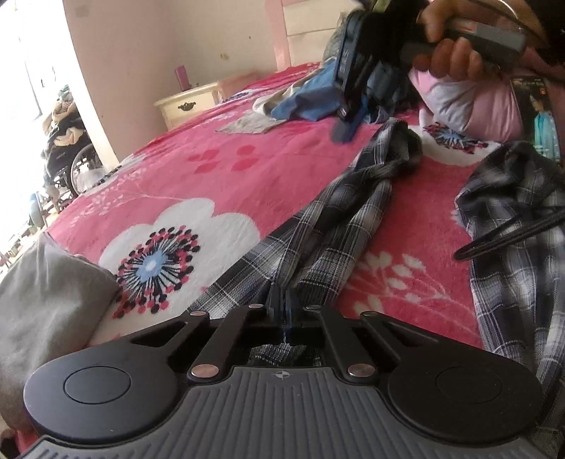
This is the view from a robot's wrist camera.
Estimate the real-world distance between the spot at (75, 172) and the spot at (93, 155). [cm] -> 18.2
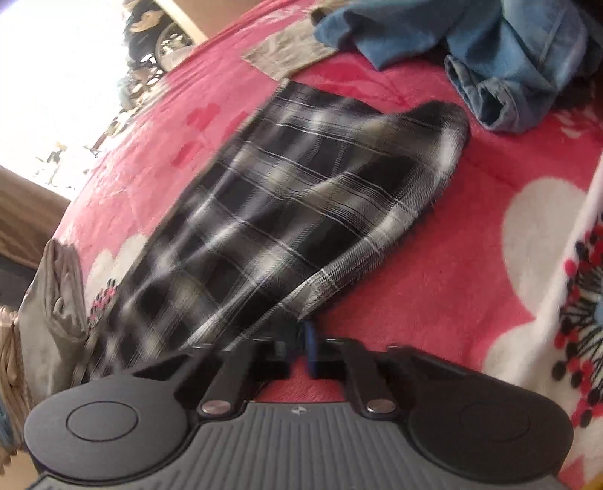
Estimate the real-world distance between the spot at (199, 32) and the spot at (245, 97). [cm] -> 128.3
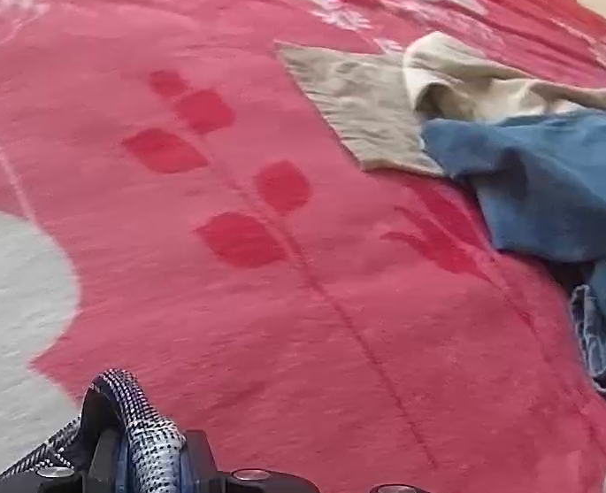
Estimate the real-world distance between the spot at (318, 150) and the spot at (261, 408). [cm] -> 22.5
